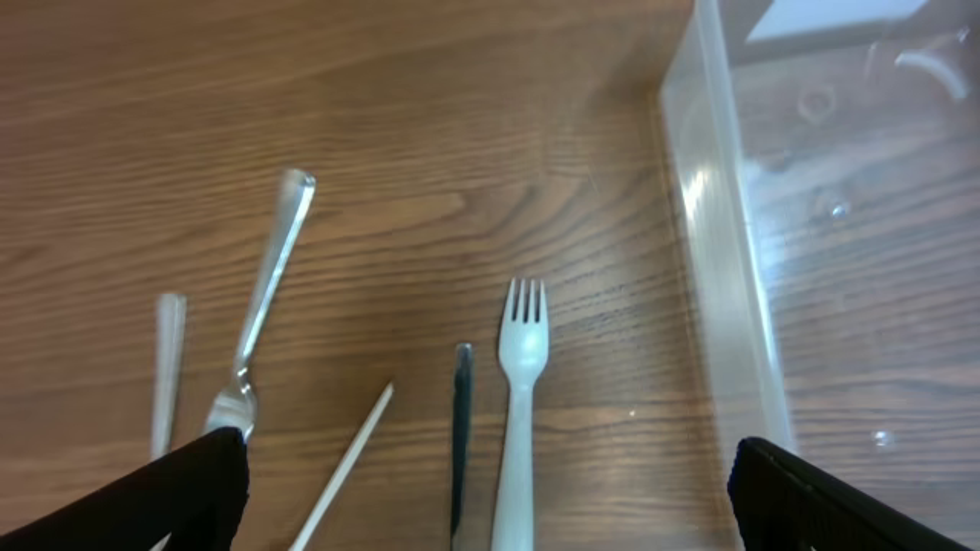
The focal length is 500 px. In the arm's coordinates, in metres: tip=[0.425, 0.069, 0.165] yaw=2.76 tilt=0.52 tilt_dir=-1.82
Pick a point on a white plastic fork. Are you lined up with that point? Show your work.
White plastic fork: at (522, 352)
Spot straight below the gripper: (513, 361)
Error right in the picture ≈ 0.004 m
Error up in the picture ≈ 0.005 m
Picture right, in the arm's axes = (cos(yaw), sin(yaw)) = (cos(2.76), sin(2.76)) = (-0.928, 0.372)
Picture up, in the arm's axes = (-sin(yaw), cos(yaw)) = (-0.372, -0.928)
Move = error right × picture right + error up × picture up = 0.004 × (-0.928, 0.372) + 0.005 × (-0.372, -0.928) = (-0.006, -0.003) m
Goal = tip + move = (0.425, 0.069) + (-0.006, -0.003) = (0.419, 0.066) m
Length of the move = √((-0.006)² + (-0.003)²) = 0.007 m
Lined up (within 0.02 m)? 0.007 < 0.02, so yes
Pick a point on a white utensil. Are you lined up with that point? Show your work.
White utensil: at (339, 476)
Spot straight below the gripper: (513, 361)
Error right in the picture ≈ -0.095 m
Error up in the picture ≈ -0.065 m
Picture right, in the arm's axes = (cos(yaw), sin(yaw)) = (cos(2.76), sin(2.76)) = (-0.928, 0.372)
Picture up, in the arm's axes = (-sin(yaw), cos(yaw)) = (-0.372, -0.928)
Move = error right × picture right + error up × picture up = -0.095 × (-0.928, 0.372) + (-0.065) × (-0.372, -0.928) = (0.112, 0.025) m
Goal = tip + move = (0.425, 0.069) + (0.112, 0.025) = (0.537, 0.094) m
Length of the move = √(0.112² + 0.025²) = 0.115 m
Lined up (within 0.02 m)? 0.115 ≥ 0.02, so no
